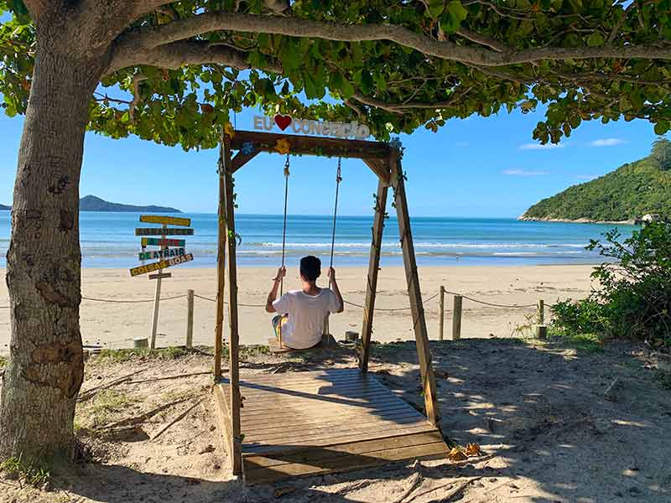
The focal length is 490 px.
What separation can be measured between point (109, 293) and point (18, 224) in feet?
40.5

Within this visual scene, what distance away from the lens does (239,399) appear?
3697 millimetres

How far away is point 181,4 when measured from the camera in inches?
163

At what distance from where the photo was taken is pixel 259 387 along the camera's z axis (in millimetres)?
5047

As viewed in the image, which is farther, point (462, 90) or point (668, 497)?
point (462, 90)

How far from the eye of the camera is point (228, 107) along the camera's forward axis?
5.43 m

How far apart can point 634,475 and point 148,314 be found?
32.7ft

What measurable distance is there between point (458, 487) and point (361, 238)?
144 ft

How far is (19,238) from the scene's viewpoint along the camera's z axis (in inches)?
116

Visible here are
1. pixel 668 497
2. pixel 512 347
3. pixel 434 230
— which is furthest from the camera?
pixel 434 230

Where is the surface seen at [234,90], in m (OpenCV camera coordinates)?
(-1.11, -1.76, 5.38)

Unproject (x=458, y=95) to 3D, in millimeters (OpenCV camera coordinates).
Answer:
(1314, -1673, 5238)

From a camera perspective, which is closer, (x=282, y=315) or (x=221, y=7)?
(x=221, y=7)

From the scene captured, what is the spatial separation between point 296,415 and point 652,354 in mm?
4711

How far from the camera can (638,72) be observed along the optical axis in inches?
166

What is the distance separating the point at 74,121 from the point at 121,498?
234 centimetres

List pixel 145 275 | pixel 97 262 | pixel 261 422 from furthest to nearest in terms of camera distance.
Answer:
pixel 97 262 > pixel 145 275 > pixel 261 422

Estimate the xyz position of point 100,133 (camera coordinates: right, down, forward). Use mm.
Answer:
(-3208, -1607, 6680)

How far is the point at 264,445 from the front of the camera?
3723mm

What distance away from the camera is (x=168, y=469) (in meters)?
3.52

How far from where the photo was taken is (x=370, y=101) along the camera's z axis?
5.10 metres

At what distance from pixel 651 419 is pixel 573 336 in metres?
3.12

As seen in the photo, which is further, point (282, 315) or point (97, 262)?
point (97, 262)
